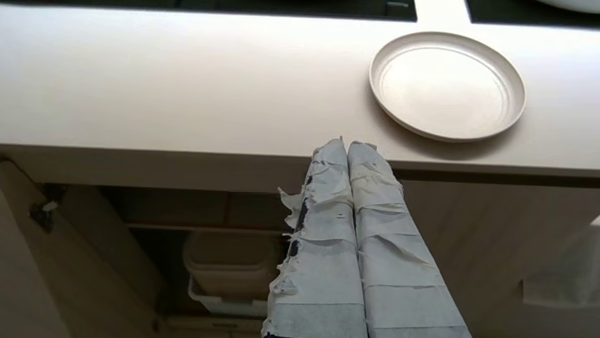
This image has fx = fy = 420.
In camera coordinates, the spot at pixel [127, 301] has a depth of 93.2 cm.
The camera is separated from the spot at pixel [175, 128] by 52.0 cm.
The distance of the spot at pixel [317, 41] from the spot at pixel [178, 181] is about 28.5 cm.
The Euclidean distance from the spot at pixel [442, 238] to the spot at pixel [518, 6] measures 40.1 cm.
